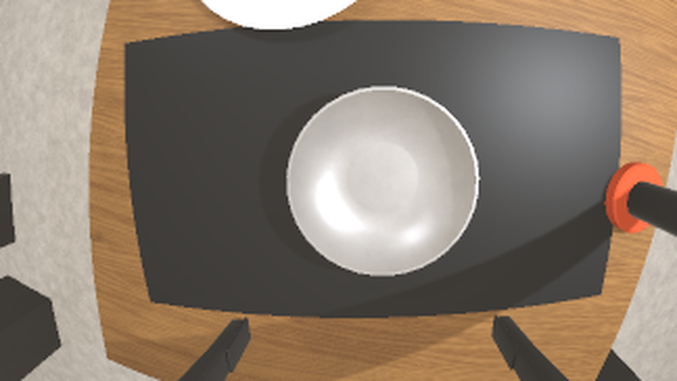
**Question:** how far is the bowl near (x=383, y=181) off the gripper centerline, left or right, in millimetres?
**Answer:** Right: 15 mm.

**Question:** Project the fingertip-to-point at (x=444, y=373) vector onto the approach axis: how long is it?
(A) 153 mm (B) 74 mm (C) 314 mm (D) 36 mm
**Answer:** (C) 314 mm

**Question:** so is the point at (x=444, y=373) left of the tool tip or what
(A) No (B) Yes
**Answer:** (A) No

